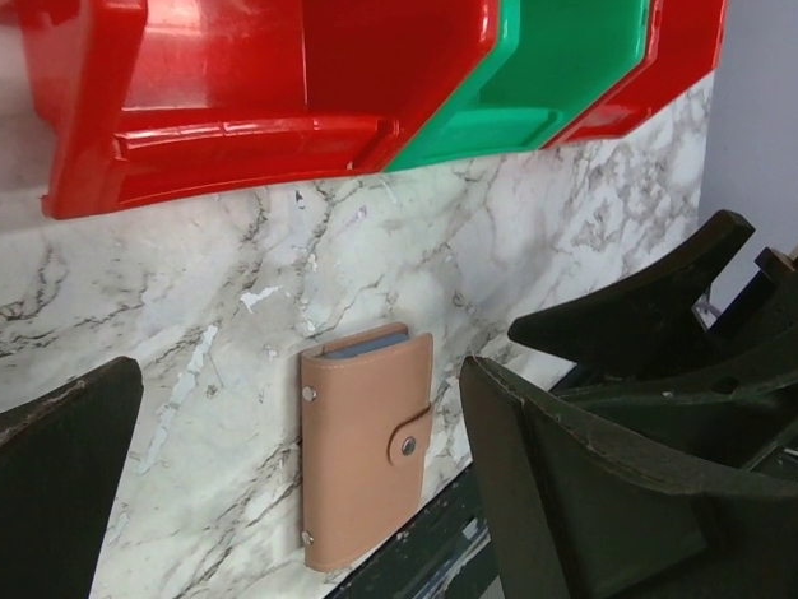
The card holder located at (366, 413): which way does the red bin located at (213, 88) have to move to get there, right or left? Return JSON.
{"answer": "right"}
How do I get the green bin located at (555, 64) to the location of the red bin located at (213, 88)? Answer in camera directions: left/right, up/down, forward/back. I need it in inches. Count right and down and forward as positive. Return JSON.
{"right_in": -5.7, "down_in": 1.4, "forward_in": -2.5}
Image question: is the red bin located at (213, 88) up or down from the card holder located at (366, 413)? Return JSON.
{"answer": "up"}
